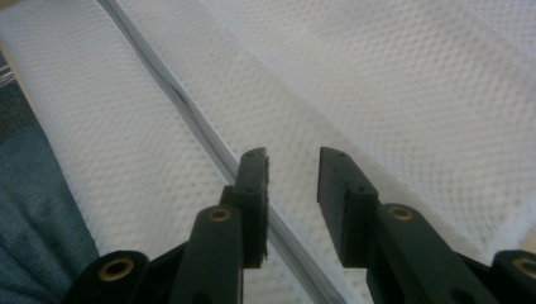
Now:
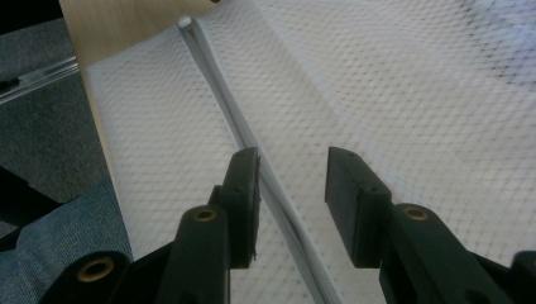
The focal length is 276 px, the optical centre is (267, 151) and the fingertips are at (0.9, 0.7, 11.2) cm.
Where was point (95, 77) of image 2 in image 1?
[4, 30]
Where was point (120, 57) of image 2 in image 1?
[25, 7]
